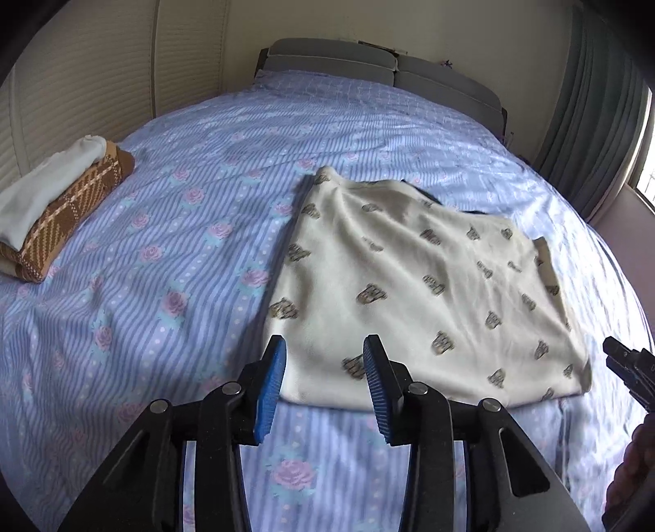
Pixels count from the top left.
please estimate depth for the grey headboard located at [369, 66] about 47.6 inches
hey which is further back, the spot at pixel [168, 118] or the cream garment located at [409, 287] the spot at pixel [168, 118]
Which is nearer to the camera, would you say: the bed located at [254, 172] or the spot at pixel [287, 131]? the bed located at [254, 172]
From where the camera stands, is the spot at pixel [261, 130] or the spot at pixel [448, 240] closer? the spot at pixel [448, 240]
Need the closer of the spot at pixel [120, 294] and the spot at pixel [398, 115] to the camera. the spot at pixel [120, 294]
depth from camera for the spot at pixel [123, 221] about 8.2 inches
